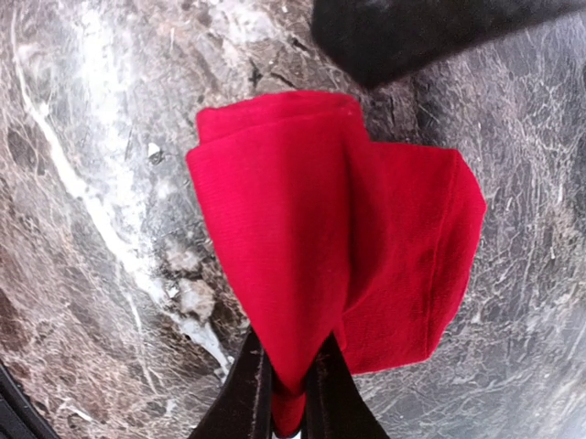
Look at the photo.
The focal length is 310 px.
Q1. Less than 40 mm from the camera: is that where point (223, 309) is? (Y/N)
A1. N

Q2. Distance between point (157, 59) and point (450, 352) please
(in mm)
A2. 152 mm

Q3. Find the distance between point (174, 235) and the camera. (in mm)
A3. 85 mm

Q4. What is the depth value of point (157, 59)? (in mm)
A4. 72 mm

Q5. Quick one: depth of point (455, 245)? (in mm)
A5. 92 mm

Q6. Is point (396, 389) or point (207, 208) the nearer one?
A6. point (207, 208)

